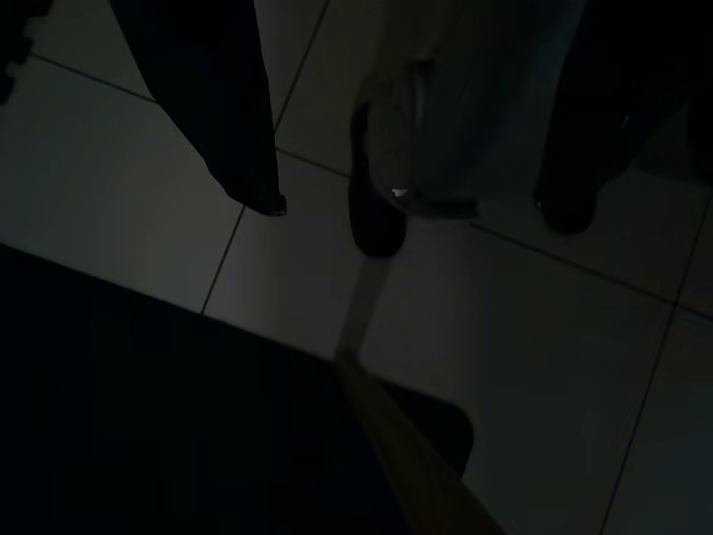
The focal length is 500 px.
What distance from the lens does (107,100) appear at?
25.47 inches

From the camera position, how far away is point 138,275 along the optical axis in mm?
643

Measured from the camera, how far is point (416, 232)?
0.654 meters

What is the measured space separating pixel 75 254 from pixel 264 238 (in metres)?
0.244

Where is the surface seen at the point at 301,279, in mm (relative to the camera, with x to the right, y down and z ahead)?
(-72, 16, 651)

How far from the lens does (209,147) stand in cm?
8.7

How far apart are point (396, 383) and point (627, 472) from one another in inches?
13.76

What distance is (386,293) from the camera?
652 mm

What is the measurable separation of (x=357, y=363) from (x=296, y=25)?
0.447m

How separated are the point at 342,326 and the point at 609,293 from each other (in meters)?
0.365

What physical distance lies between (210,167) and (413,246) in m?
0.570

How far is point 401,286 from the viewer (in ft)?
2.142

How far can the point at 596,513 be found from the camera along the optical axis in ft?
2.194

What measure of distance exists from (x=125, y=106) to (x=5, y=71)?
16.0cm

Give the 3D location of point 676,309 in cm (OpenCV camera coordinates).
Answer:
(43.9, 5.7, 65.8)

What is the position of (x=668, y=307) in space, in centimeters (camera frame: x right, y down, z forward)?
(42.9, 5.6, 65.8)

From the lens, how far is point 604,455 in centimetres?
66.5

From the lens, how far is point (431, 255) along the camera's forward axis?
25.74 inches
